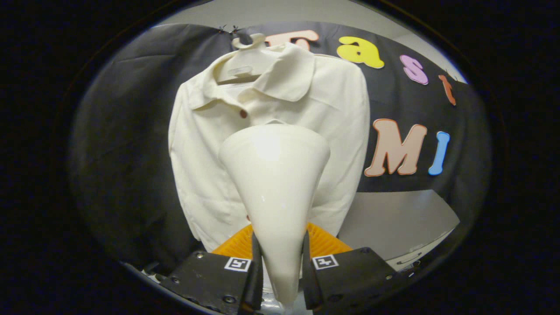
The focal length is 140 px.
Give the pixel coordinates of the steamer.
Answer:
(275, 192)

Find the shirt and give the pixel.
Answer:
[204,152]

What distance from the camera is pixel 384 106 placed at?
44.7cm

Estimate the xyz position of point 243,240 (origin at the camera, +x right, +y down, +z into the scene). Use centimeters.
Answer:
(-3.2, 7.2, 9.0)

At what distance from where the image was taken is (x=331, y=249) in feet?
0.248

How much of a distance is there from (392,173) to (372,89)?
1.483ft

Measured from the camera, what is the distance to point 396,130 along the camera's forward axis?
1.530 ft

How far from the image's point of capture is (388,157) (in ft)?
1.663

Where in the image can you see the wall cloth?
[127, 144]

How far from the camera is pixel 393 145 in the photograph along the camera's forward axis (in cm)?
49.0

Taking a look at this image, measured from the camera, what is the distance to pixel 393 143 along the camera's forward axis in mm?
486

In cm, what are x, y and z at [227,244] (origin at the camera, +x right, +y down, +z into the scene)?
(-4.2, 7.2, 8.1)

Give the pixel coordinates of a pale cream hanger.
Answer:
(245,52)

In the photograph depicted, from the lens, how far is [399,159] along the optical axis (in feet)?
1.635

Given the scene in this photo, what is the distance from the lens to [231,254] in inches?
2.72
